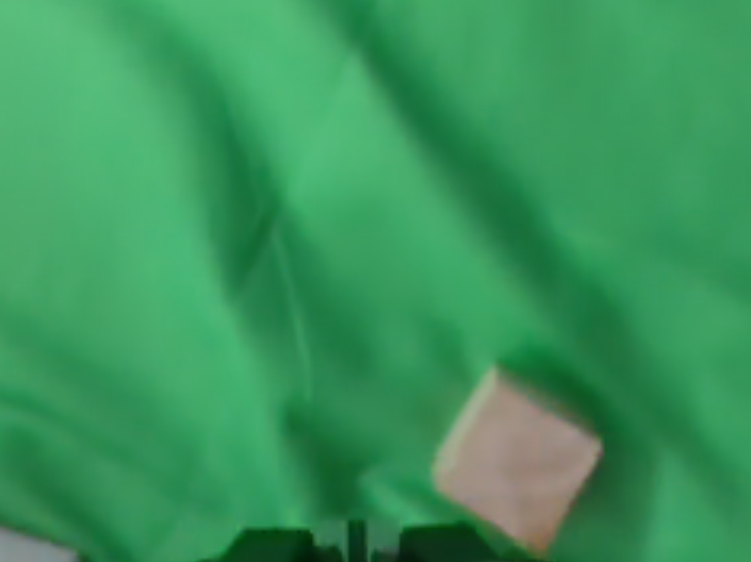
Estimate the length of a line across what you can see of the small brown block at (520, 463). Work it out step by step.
True size ~ 3.3 cm
Endpoints: (458, 424), (574, 497)
Size in pixels = sqrt((574 - 458)**2 + (497 - 424)**2) = 137 px
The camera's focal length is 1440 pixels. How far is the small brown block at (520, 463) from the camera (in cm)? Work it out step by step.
Distance = focal length * true size / size in pixels = 1440 * 3.3 / 137 = 34.7 cm
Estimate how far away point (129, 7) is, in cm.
38.2
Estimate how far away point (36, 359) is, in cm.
38.4
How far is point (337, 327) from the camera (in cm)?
37.8
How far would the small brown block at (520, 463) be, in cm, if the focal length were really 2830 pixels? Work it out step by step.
Distance = focal length * true size / size in pixels = 2830 * 3.3 / 137 = 68.2 cm
